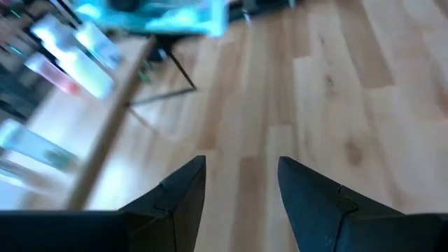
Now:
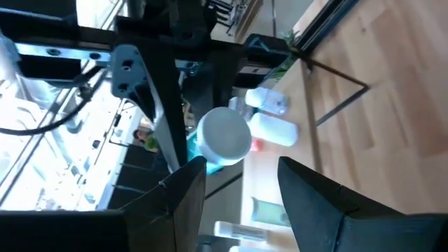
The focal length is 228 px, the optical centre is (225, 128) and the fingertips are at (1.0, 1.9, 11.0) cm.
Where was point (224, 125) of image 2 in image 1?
out of view
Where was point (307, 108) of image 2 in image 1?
[131, 72]
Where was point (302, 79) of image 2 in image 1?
[142, 48]
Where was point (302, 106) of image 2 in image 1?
[128, 68]
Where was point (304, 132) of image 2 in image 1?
[116, 91]
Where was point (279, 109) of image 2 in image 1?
[111, 65]
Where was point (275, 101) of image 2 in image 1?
[111, 56]
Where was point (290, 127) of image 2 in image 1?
[107, 80]
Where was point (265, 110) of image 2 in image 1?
[96, 57]
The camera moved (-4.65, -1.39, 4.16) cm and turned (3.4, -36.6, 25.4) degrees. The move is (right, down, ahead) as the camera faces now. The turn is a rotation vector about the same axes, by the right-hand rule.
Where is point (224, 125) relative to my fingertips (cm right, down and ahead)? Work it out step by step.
Same point in image 1: out of view, so can't triangulate
Estimated depth ≈ 11.1 cm
Right of the camera = (x − centre x) × depth ÷ focal length = (224 − 225) × 11.1 ÷ 228 = 0.0 cm
Down from the camera = (y − centre y) × depth ÷ focal length = (125 − 128) × 11.1 ÷ 228 = -0.1 cm
Offset = (right, down, depth) − fingertips = (0.0, -0.1, 11.1) − (1.0, 1.9, 11.0) = (-1.0, -2.0, 0.1) cm
Between the fingers? no
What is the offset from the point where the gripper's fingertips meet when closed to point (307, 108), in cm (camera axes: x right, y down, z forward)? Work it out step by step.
Same point in image 1: (131, 72)
Lens distortion: small
Without the rotation = (131, 72) rotated by (-3.4, 36.6, -25.4) degrees = (267, 100)
Disparity in x = 267 − 307 = -40 px
Pixels from centre = 267 − 225 = 42 px
Depth = (focal length × move right − pixels from centre × move ahead) ÷ disparity = (228 × (-4.65) − 42 × 4.16) ÷ (-40) = (-1060.2 − 174.72) ÷ (-40) = -1234.92 ÷ (-40) = 30.9 cm
Right of the camera = (x − centre x) × depth ÷ focal length = (307 − 225) × 30.9 ÷ 228 = 11.1 cm
Down from the camera = (y − centre y) × depth ÷ focal length = (108 − 128) × 30.9 ÷ 228 = -2.7 cm
Offset = (right, down, depth) − fingertips = (11.1, -2.7, 30.9) − (1.0, 1.9, 11.0) = (10.1, -4.6, 19.9) cm
Between the fingers? no
